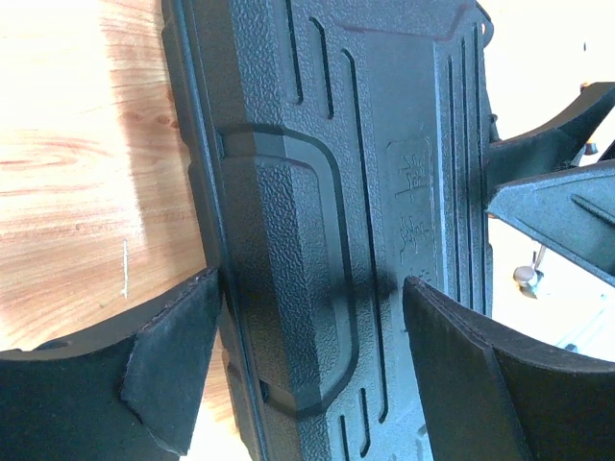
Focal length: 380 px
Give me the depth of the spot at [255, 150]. approximately 4 inches
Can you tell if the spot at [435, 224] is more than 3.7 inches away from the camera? yes
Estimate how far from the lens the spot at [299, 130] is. approximately 4 inches
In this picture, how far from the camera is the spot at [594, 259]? approximately 7 inches
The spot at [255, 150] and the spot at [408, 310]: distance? approximately 3 inches
